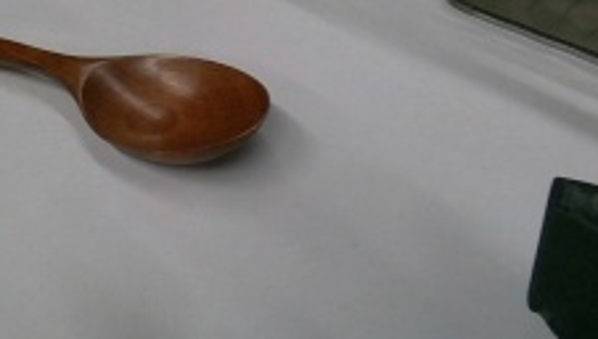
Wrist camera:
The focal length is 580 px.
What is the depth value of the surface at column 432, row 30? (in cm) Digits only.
20.3
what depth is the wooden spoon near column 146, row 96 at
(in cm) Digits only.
17.3
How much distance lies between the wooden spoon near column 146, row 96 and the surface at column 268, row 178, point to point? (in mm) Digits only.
46
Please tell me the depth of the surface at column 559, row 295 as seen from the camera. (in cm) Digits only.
9.0
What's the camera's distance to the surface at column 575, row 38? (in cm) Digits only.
20.0
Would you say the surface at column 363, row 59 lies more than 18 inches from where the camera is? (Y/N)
N
